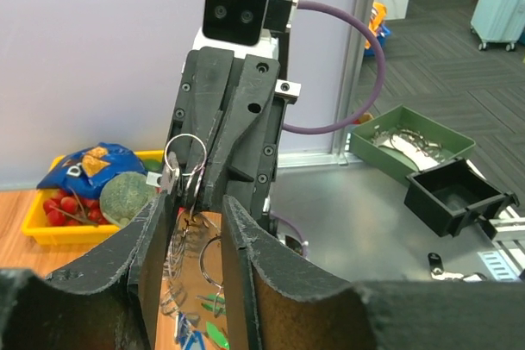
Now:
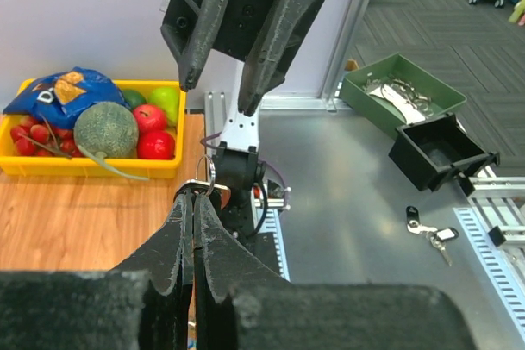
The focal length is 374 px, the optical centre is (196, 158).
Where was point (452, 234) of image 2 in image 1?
[479, 279]
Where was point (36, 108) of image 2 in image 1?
[66, 181]
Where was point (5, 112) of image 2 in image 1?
[38, 187]
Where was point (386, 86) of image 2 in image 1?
[395, 137]
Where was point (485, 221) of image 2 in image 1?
[515, 264]
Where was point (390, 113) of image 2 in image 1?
[399, 162]
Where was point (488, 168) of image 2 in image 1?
[509, 209]
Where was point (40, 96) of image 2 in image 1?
[70, 171]
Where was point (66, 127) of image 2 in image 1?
[93, 197]
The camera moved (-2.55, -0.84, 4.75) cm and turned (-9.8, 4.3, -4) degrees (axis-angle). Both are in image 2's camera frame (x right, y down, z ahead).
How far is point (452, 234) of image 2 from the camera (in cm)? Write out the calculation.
Match in image 1: (479, 279)
Lens distortion: small
Corrected for the turn = (479, 279) rotated by (9.8, -4.3, 4) degrees = (421, 224)
Disparity in x = 421 − 452 = -31 px
Pixels from centre = 421 − 196 = 225 px
Depth = (focal length × move right − pixels from centre × move ahead) / disparity = (374 × (-2.55) − 225 × 4.75) / (-31) = (-953.7 − 1068.75) / (-31) = -2022.45 / (-31) = 65.2 cm
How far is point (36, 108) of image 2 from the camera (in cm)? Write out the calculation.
Match in image 1: (66, 181)
Lens distortion: small
Corrected for the turn = (66, 181) rotated by (9.8, -4.3, 4) degrees = (34, 106)
Disparity in x = 34 − 36 = -2 px, too small to triangulate
Depth by eye ≈ 73.4 cm
